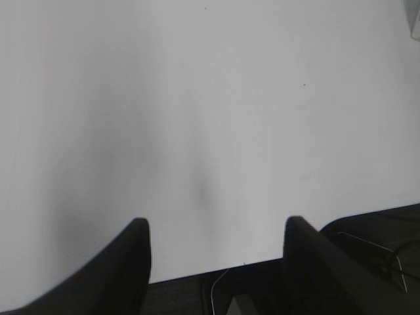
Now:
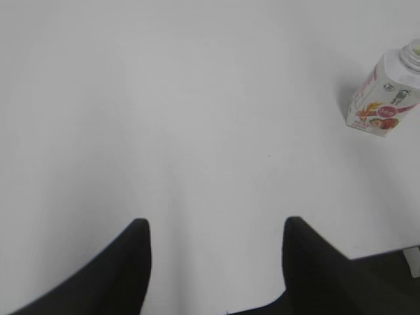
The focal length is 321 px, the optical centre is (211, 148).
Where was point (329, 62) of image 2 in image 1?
out of view
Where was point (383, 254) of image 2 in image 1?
out of view
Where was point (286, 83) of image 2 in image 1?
out of view
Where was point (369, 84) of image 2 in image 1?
out of view
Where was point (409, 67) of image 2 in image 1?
out of view
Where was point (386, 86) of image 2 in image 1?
out of view
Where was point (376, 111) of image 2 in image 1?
out of view
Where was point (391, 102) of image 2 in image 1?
out of view
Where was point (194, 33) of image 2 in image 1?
out of view
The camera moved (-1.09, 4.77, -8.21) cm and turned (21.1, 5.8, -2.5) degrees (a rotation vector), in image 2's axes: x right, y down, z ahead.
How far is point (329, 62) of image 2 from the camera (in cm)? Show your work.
Match in image 1: out of view, so can't triangulate
Depth ~ 44.1 cm
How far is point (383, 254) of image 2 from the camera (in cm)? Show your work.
Match in image 1: out of view, so can't triangulate
Depth ~ 31.7 cm
